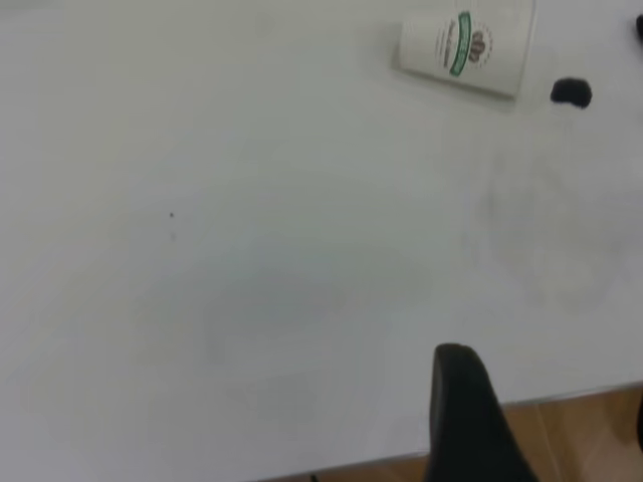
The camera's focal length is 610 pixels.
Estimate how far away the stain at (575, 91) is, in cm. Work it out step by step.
Actual span ≈ 3.9 cm
Edge pixels: (553, 88), (592, 95)
Apparent span = √((592 − 553)² + (95 − 88)²) = 40 px
Distance from the camera = focal length × actual span ÷ apparent span = 610 × 3.9 ÷ 40 = 59.5 cm
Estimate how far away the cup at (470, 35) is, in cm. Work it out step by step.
Actual span ≈ 12.3 cm
Edge pixels: (405, 21), (528, 49)
Apparent span = √((528 − 405)² + (49 − 21)²) = 126 px
Distance from the camera = focal length × actual span ÷ apparent span = 610 × 12.3 ÷ 126 = 59.5 cm
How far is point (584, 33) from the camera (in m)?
0.658
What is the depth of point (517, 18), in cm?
55.1
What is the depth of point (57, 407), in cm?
48.4
